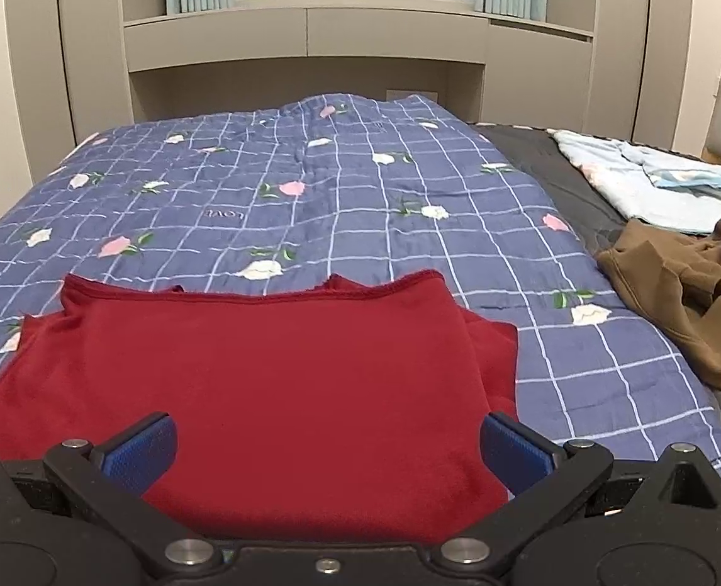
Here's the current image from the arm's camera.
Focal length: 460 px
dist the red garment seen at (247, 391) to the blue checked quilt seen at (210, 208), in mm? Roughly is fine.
~421 mm
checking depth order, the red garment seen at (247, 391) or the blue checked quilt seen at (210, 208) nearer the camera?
Going with the red garment.
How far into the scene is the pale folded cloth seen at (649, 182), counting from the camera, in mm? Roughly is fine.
Its depth is about 935 mm.
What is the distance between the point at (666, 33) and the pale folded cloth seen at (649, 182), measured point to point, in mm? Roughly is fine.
Approximately 1276 mm.
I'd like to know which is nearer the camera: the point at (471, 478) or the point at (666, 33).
It looks like the point at (471, 478) is nearer.
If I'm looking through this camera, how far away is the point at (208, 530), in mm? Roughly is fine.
About 242 mm.
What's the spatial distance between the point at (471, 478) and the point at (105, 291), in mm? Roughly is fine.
392 mm
